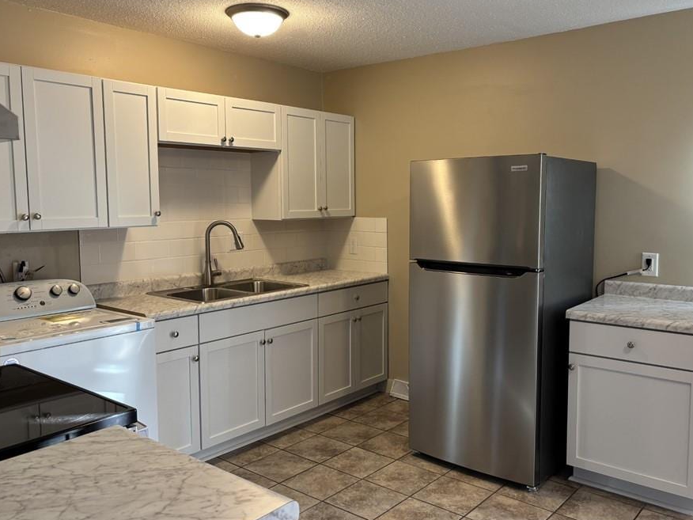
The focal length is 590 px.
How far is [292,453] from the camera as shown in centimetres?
332

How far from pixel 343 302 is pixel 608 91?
199cm

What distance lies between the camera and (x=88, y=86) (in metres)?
2.81

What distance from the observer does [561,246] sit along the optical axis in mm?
2860

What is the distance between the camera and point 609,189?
3.17 meters

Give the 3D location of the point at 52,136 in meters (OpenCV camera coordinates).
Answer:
(-1.32, -0.56, 2.70)

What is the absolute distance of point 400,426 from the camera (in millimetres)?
3689

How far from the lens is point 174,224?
3.59 meters

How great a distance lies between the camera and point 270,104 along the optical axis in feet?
12.2

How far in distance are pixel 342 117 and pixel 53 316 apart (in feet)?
7.59

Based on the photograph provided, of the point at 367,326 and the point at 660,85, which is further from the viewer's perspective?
the point at 367,326

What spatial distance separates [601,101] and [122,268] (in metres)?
2.78

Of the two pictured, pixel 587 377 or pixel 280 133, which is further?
pixel 280 133

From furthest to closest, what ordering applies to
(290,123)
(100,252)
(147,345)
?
(290,123) → (100,252) → (147,345)

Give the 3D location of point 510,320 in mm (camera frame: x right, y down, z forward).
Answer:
(782, 290, 2816)

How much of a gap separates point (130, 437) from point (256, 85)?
10.0 feet

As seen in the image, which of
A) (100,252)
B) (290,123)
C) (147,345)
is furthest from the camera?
(290,123)

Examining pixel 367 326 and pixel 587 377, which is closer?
pixel 587 377

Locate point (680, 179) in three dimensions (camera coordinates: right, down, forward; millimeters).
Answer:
(1683, -406, 2940)

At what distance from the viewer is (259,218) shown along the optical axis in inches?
156

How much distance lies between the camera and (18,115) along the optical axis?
8.44 feet

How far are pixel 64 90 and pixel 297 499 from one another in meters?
2.16

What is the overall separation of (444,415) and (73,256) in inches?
82.3
